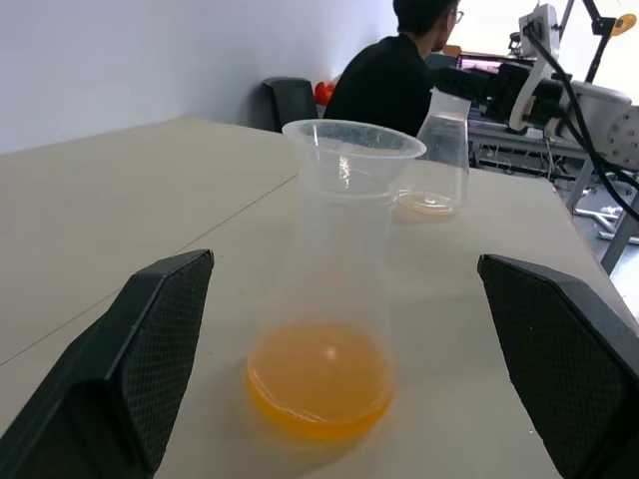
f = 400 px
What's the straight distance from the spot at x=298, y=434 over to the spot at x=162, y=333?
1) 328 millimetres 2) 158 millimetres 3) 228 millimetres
2)
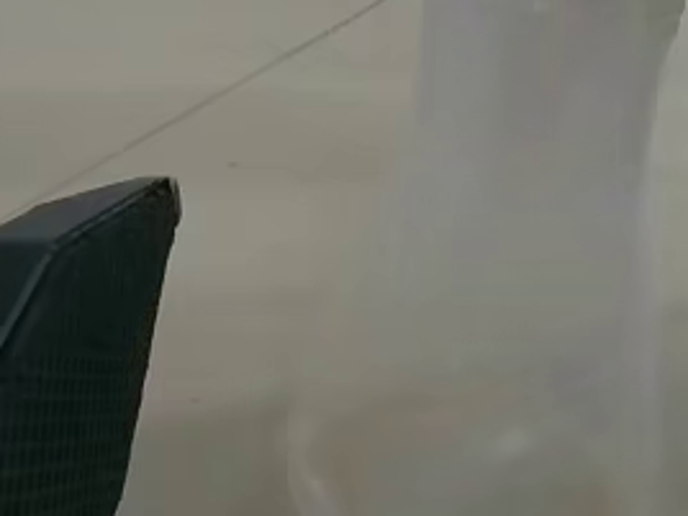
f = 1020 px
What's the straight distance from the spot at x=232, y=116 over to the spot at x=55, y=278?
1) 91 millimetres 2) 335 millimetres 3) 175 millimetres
2)
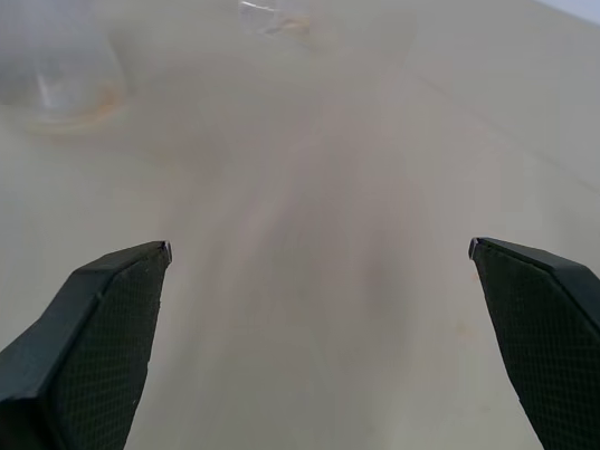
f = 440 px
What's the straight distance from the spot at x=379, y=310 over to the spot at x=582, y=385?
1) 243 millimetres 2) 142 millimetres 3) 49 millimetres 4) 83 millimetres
2)
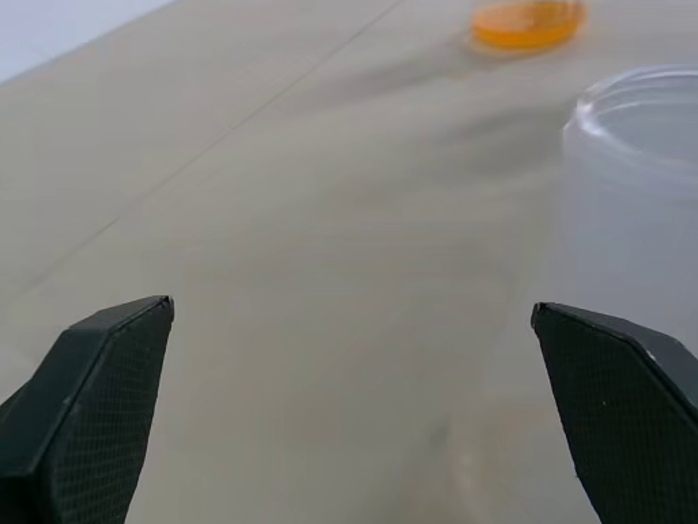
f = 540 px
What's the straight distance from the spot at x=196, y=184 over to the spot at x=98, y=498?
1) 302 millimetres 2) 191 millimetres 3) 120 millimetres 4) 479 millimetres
1)
